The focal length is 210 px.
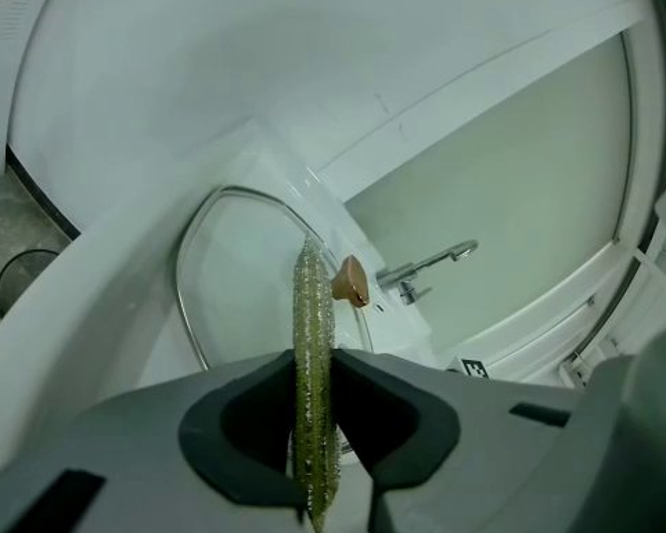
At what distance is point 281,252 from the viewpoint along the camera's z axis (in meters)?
0.23

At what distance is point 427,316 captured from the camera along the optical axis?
1083mm

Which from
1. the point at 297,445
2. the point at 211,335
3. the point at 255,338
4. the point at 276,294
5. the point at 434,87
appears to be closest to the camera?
the point at 297,445

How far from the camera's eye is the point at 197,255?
0.410 feet

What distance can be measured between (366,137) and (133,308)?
1.440 feet

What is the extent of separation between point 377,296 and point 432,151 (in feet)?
1.47

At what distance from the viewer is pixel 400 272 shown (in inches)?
21.92

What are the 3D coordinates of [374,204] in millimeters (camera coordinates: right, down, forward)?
(130, -191, 627)

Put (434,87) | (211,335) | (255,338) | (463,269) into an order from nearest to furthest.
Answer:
1. (211,335)
2. (255,338)
3. (434,87)
4. (463,269)

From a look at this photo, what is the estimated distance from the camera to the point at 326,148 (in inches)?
14.90

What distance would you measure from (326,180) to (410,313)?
0.56m

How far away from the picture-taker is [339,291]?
197 mm

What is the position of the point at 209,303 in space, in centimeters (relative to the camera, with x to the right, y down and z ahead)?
(-7.7, 2.5, 11.8)

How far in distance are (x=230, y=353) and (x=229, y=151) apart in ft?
0.78

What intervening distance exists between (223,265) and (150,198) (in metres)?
0.07

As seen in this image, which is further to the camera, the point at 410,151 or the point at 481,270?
the point at 481,270

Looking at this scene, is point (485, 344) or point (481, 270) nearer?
point (481, 270)

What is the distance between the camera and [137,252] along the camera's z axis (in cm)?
8.4

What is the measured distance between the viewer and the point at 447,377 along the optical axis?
70 mm

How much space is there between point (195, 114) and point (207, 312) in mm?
411

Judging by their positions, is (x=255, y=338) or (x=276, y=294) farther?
(x=276, y=294)

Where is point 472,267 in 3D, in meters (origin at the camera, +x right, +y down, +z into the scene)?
(0.640, 0.014, 0.883)

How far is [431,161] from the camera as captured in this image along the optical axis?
556mm
